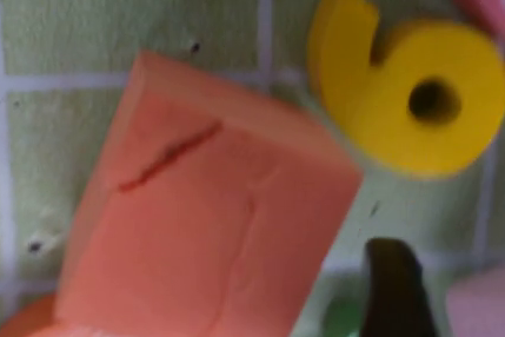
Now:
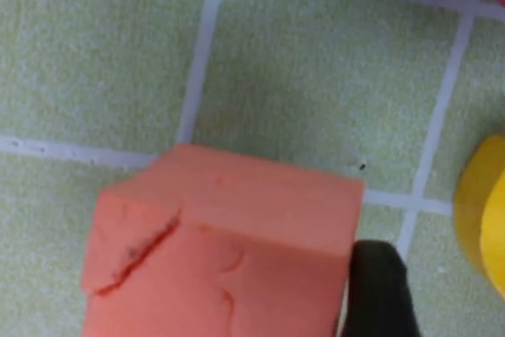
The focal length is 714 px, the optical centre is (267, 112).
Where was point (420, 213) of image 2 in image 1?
[274, 85]
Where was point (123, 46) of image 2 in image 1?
out of view
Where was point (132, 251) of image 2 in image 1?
moved
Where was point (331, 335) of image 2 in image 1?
on the gripper
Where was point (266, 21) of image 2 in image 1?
out of view
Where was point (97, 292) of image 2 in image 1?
moved
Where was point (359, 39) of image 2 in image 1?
out of view
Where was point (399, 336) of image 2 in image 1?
on the gripper
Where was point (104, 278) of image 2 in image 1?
moved
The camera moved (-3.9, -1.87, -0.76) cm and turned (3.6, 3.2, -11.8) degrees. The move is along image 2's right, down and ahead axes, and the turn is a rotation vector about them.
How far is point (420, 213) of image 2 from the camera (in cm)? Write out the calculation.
In image 1: (274, 85)
Lens distortion: small
Without the rotation = (274, 85) rotated by (-3.6, -3.2, 11.8) degrees = (235, 127)
Disparity in x = 235 - 420 = -185 px
Pixels from centre = 235 - 267 = -32 px
Depth = (focal length * move right - pixels from centre * move ahead) / disparity = (714 * (-3.9) - (-32) * (-0.76)) / (-185) = (-2784.6 - 24.32) / (-185) = -2808.92 / (-185) = 15.2 cm
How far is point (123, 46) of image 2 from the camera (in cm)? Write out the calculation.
In image 1: out of view, so can't triangulate
Depth: about 13.3 cm
